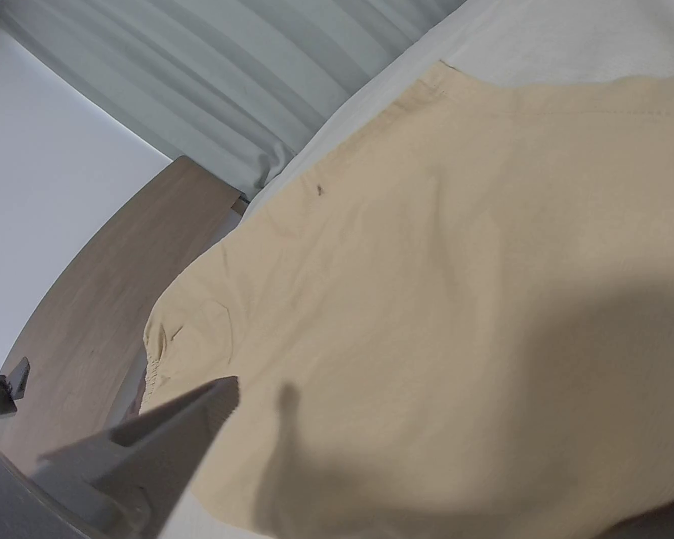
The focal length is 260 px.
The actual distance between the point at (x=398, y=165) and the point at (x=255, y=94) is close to 1123 mm.
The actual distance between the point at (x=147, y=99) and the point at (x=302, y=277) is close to 1419 mm.
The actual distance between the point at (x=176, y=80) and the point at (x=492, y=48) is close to 1291 mm.
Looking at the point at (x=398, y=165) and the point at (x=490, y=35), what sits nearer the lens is the point at (x=398, y=165).
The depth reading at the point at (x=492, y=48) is 184 mm.
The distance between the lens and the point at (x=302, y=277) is 166 mm.
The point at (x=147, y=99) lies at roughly 935 mm from the camera.
